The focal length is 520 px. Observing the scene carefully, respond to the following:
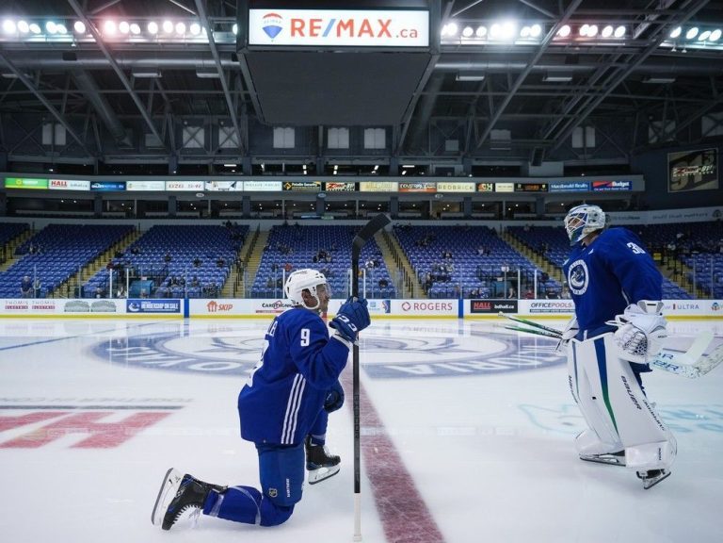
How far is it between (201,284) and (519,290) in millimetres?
10970

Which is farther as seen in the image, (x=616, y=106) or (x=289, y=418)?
(x=616, y=106)

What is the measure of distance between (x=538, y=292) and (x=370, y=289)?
574cm

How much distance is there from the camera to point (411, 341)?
1071 cm

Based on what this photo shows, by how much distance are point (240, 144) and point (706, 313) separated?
2111 cm

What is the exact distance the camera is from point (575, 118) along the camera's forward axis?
2372cm

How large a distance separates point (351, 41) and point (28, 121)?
78.1ft

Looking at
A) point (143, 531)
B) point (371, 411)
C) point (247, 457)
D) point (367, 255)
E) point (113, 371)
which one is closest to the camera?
point (143, 531)

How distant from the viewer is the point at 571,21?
15.8 metres

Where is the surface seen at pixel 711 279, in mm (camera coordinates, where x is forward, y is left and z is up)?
(17750, -11905, -272)

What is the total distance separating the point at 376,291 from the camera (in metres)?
18.1

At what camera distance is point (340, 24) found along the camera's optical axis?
427 inches

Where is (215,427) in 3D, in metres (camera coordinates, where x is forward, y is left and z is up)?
(4.26, 1.20, -1.27)

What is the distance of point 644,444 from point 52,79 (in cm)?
2685

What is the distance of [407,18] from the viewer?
10875mm

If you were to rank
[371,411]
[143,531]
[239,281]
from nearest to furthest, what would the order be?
[143,531] → [371,411] → [239,281]

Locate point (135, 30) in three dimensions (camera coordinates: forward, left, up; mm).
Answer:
(16281, 7069, 7510)

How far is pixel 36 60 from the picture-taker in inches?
720

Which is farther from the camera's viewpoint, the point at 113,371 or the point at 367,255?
the point at 367,255

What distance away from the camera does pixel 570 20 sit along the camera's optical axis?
15836 mm

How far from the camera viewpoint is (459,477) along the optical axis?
10.2 feet

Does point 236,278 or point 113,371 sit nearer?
point 113,371

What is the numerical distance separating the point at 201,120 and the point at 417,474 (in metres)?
27.9
